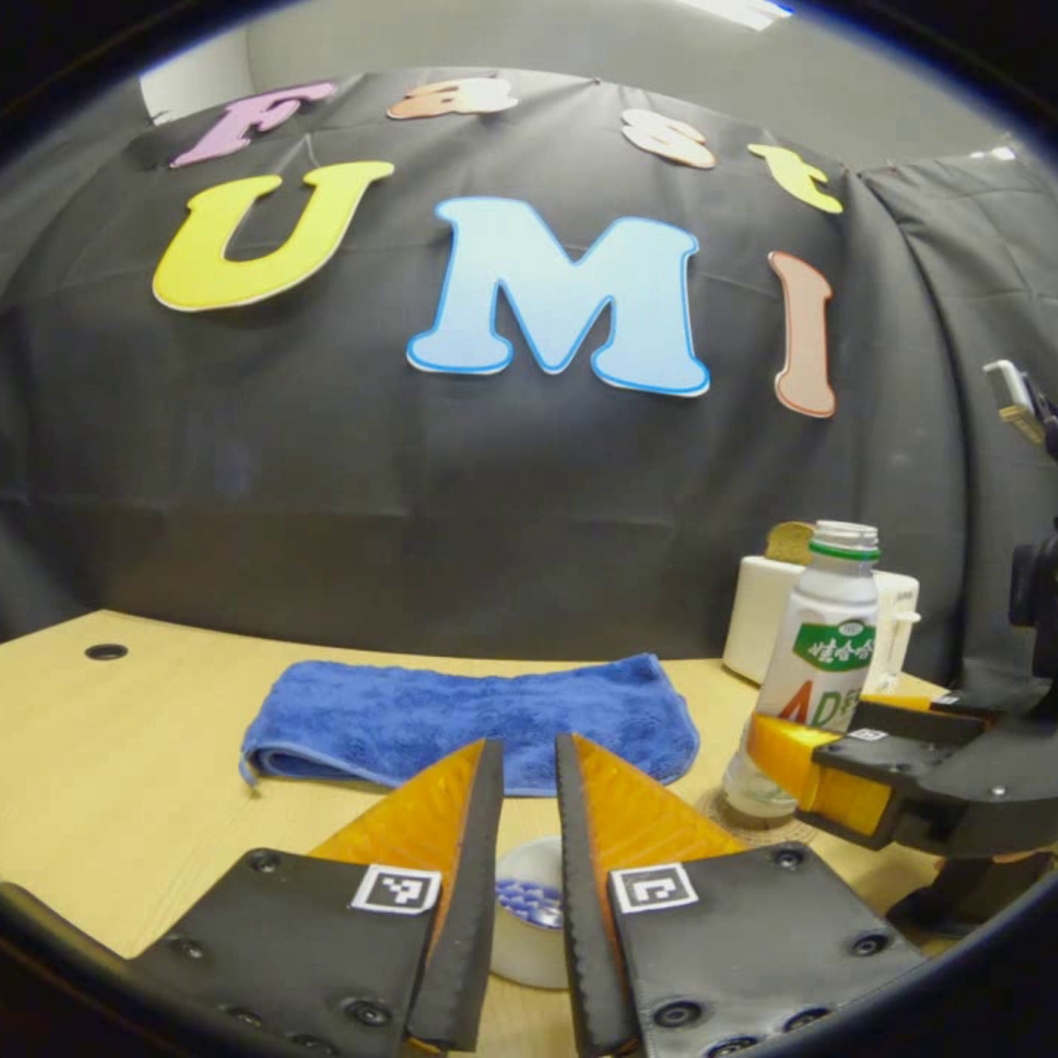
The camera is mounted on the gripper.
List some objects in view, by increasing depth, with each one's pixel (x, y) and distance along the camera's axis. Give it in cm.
1. blue towel: [382, 726], 33.7 cm
2. yellow letter U: [194, 274], 43.7 cm
3. white container: [764, 585], 55.1 cm
4. blue letter M: [637, 266], 57.0 cm

